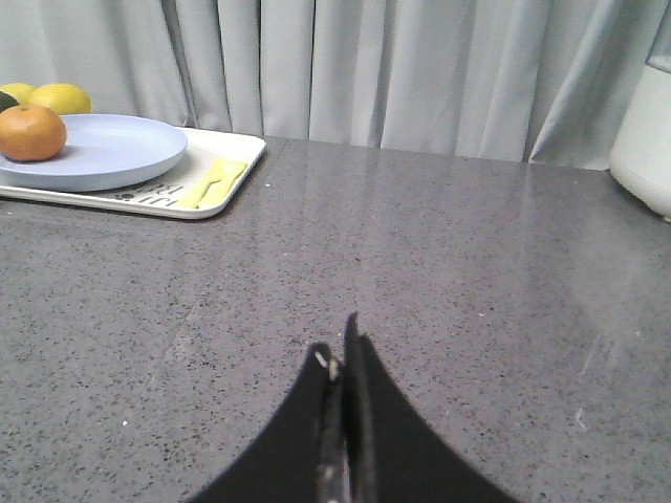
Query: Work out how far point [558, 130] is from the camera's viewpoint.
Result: approximately 767 mm
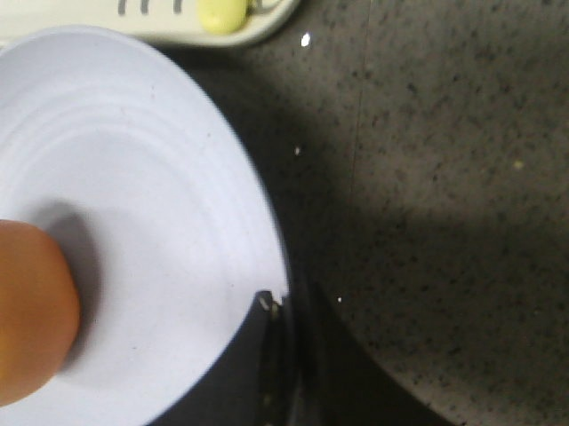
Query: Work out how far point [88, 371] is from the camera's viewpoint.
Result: approximately 191 mm
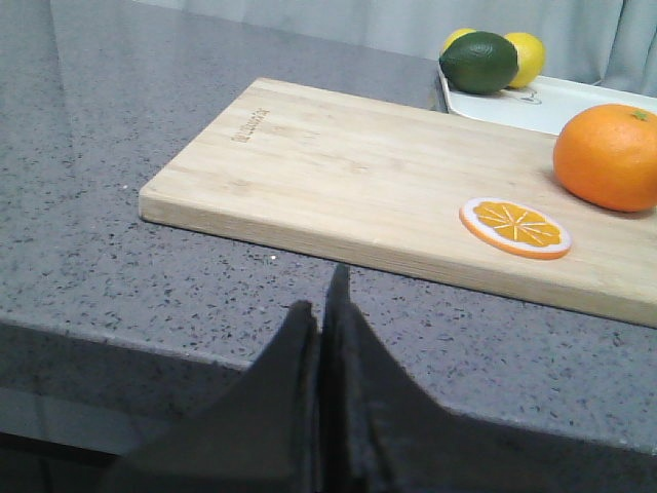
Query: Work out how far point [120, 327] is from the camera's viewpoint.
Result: approximately 192 mm
